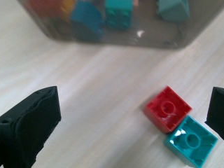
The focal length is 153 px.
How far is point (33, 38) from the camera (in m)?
0.197
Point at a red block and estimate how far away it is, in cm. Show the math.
Pixel: (168, 108)
Endpoints: (154, 97), (179, 123)
Size in pixels = √((179 − 154)² + (123 − 97)²) = 36 px
Actual size ≈ 3.2 cm
Distance from the camera = focal length × actual size ÷ size in pixels = 153 × 3.2 ÷ 36 = 13.6 cm
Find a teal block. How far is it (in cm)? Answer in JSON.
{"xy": [191, 139], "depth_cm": 13.6}
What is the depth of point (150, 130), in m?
0.155
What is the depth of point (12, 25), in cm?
20.5
